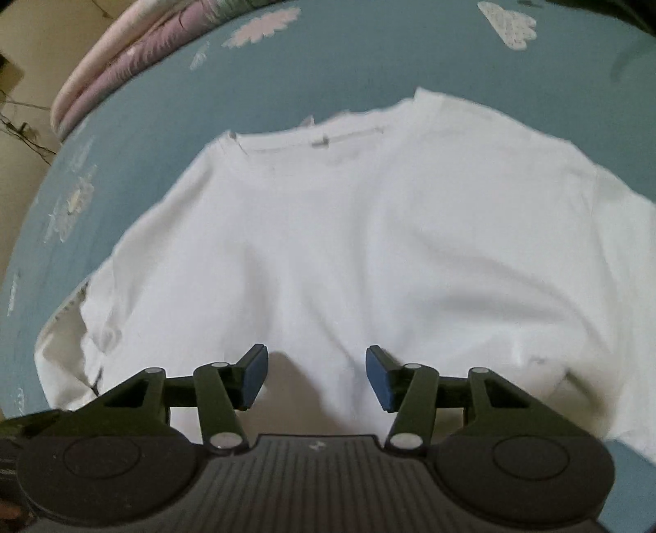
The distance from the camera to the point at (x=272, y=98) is 27 cm.
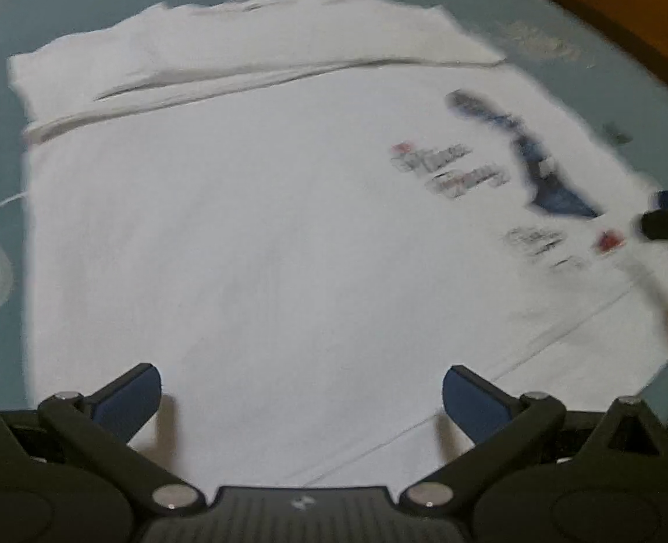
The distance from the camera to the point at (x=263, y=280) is 20 cm.
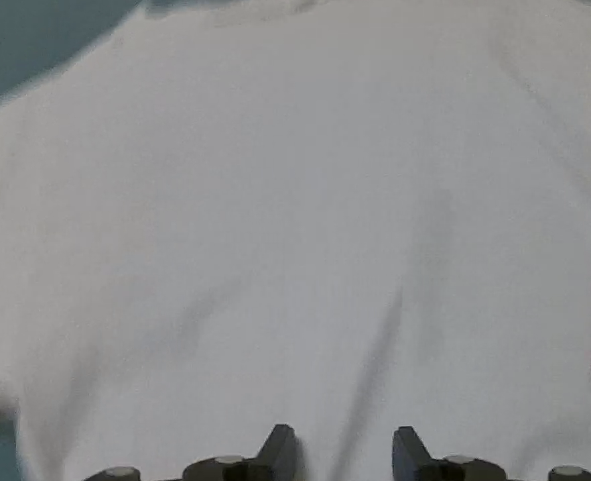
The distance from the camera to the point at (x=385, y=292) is 21 cm.
